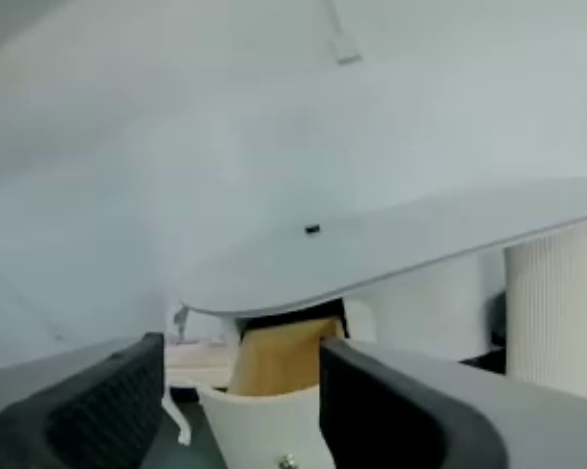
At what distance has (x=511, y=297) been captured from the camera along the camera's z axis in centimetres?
85.3

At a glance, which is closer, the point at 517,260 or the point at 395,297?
the point at 517,260

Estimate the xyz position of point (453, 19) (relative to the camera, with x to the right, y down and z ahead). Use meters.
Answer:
(0.605, -0.729, 0.930)

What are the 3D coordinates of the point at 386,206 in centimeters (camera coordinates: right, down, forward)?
(32.7, -9.2, 109.9)

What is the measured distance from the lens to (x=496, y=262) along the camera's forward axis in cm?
111.4

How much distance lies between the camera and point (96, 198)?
1.187 m

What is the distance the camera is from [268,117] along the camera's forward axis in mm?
1058

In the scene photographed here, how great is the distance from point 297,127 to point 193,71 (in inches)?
17.99

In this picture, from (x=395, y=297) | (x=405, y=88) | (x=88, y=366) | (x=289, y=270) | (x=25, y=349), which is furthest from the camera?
(x=25, y=349)

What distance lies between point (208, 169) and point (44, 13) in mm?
1237

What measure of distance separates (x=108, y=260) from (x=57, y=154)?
566mm

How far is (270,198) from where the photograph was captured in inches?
44.18

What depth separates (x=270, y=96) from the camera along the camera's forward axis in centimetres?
104.0

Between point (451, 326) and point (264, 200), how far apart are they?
857 mm

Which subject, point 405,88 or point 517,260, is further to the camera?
point 405,88

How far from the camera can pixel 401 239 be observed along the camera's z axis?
0.737 m

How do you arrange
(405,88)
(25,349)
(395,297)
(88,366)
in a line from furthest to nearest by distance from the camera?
(25,349)
(395,297)
(405,88)
(88,366)

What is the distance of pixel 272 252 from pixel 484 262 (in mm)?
789

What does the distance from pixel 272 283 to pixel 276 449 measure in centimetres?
32.0

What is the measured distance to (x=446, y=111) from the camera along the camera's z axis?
1009mm

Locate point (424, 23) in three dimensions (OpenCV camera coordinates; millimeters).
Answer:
(493, -714, 942)

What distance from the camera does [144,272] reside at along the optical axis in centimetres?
124.2

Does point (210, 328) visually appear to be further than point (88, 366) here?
Yes
